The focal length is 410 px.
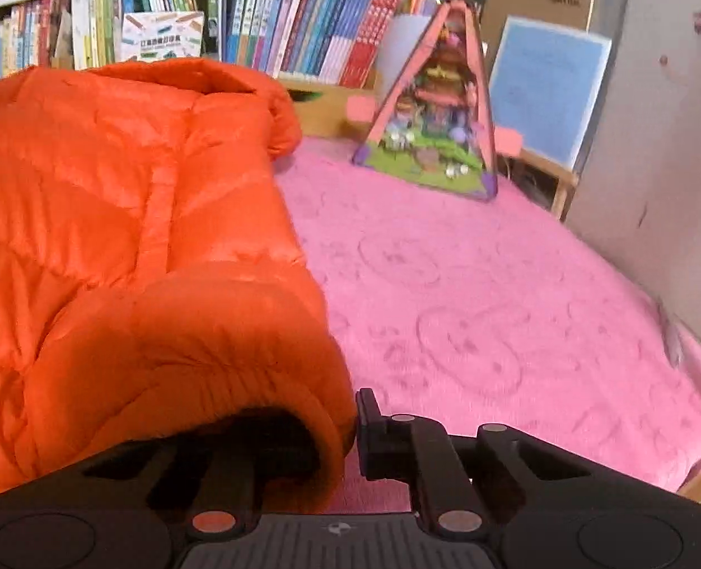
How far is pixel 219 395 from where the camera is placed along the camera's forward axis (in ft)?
0.26

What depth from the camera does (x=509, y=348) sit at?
0.24 meters

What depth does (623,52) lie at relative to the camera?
0.37 metres

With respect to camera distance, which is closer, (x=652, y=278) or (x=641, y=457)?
(x=641, y=457)

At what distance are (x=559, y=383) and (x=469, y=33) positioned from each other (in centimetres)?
37.8

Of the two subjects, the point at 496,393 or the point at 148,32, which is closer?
the point at 496,393

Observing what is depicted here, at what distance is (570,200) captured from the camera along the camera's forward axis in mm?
478

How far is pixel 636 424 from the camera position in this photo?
197 millimetres

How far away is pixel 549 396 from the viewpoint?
208mm

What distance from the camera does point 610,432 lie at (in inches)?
7.43

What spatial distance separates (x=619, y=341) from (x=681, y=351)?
0.07 m

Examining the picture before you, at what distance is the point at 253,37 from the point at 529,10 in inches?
15.39

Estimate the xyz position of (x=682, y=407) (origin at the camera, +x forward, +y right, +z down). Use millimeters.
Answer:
(216, 232, 83)

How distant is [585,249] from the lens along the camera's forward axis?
42.6 cm

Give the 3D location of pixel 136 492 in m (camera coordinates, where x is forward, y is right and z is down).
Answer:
(0.058, -0.036, 0.035)

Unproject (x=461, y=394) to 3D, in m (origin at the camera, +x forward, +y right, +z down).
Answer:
(0.199, 0.055, 0.054)

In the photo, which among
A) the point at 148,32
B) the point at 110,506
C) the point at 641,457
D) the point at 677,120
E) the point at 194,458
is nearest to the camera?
the point at 110,506

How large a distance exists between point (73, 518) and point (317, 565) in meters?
0.04

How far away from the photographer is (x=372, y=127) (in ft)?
1.56

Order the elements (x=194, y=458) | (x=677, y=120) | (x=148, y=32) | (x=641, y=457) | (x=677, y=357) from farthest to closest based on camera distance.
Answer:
(x=148, y=32), (x=677, y=120), (x=677, y=357), (x=641, y=457), (x=194, y=458)

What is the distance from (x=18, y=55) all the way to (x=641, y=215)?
0.85 m

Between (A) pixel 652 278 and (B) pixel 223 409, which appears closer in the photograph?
(B) pixel 223 409

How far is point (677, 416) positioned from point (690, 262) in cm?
20.5
